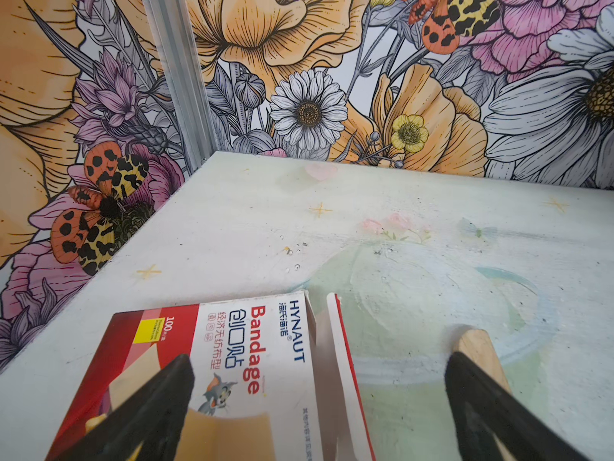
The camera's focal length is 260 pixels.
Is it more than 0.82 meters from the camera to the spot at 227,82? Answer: No.
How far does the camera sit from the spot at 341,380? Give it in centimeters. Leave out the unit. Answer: 14.9
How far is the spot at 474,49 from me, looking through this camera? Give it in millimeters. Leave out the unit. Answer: 327
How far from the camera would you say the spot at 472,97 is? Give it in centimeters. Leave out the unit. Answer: 36.1
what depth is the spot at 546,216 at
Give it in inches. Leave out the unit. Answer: 12.6
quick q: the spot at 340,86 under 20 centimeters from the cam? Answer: No.
